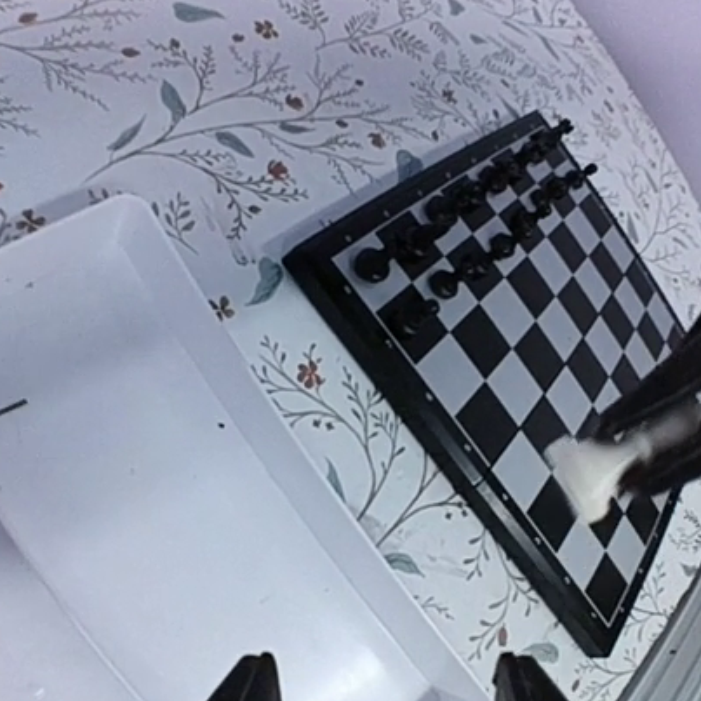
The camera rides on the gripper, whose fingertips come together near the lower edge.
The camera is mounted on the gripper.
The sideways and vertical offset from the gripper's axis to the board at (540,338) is 8.9 centimeters to the right and 3.6 centimeters down.
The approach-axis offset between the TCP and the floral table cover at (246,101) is 26.5 centimeters.
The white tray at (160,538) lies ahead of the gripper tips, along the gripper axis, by 10.1 centimeters.
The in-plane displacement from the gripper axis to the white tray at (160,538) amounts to 8.6 centimeters to the left and 5.7 centimeters down.
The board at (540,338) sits 27.3 centimeters from the gripper's fingertips.
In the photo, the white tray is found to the left of the gripper.
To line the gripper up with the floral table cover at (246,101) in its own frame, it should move 7.7 centimeters to the left and 9.9 centimeters up.
